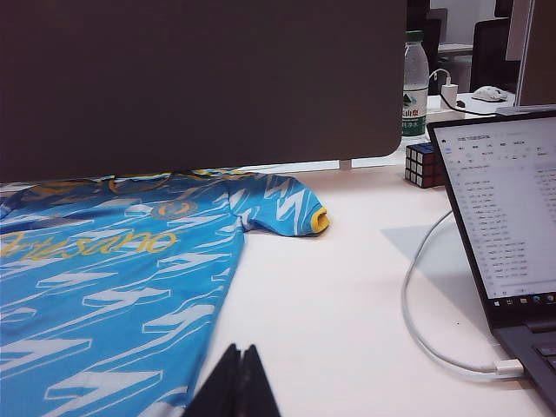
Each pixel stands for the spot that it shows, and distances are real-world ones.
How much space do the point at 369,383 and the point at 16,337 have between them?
324mm

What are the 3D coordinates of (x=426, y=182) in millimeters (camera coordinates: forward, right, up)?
(663, 241, 41)

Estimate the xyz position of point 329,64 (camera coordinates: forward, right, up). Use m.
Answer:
(0.672, 0.079, 0.242)

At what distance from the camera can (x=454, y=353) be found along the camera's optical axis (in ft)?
1.086

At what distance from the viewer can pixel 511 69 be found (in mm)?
2408

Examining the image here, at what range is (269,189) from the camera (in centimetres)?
67.1

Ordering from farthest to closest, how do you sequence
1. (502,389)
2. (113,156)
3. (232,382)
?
(113,156) > (502,389) > (232,382)

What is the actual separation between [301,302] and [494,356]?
17.6 centimetres

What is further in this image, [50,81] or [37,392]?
[50,81]

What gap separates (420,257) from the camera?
1.538 ft

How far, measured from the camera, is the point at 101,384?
12.52 inches

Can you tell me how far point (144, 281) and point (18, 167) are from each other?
0.464 m

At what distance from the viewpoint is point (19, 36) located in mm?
636

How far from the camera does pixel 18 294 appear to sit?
17.27 inches

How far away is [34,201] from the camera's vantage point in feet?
2.300

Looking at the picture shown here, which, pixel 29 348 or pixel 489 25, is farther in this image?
pixel 489 25

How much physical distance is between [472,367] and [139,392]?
26.2 centimetres
